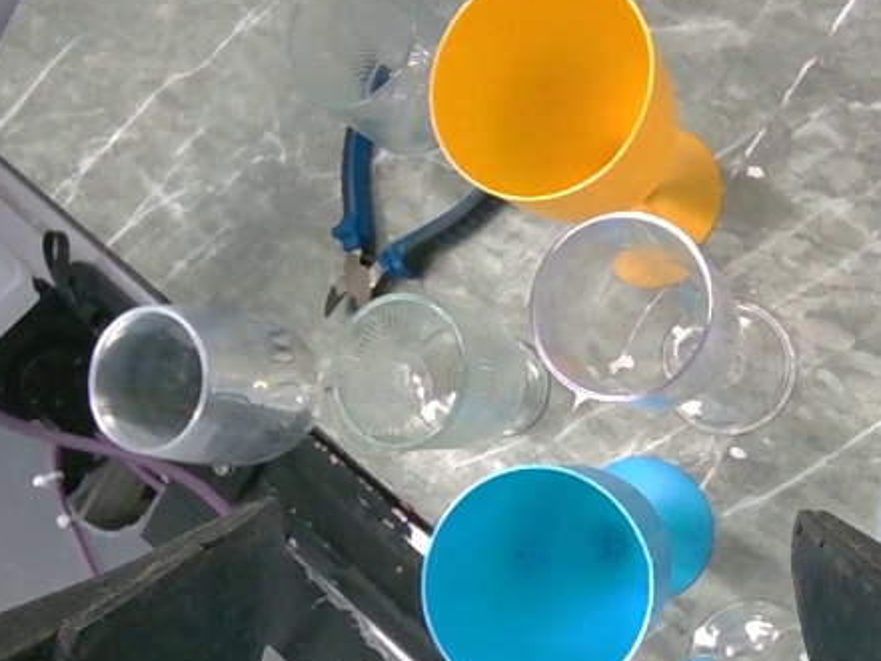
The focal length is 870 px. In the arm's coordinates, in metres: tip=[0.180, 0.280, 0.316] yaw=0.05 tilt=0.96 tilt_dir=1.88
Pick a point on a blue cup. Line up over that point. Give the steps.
Blue cup: pixel (504, 610)
Where the gripper would land: (770, 480)
Gap right in the image: about -0.087 m
Gap up in the image: about -0.049 m
Image right, in the arm's axes = (cos(yaw), sin(yaw)) = (cos(0.05), sin(0.05)) = (0.999, 0.050)
Image up, in the arm's axes = (-sin(yaw), cos(yaw)) = (-0.050, 0.999)
Move = gap right * image right + gap up * image up = -0.087 * (0.999, 0.050) + (-0.049) * (-0.050, 0.999) = (-0.084, -0.053) m
New position = tip + move = (0.180, 0.280) + (-0.084, -0.053) = (0.096, 0.227) m
Length of the move = sqrt((-0.084)^2 + (-0.053)^2) = 0.099 m
Lined up already (within 0.02 m)? 0.099 >= 0.02, so no
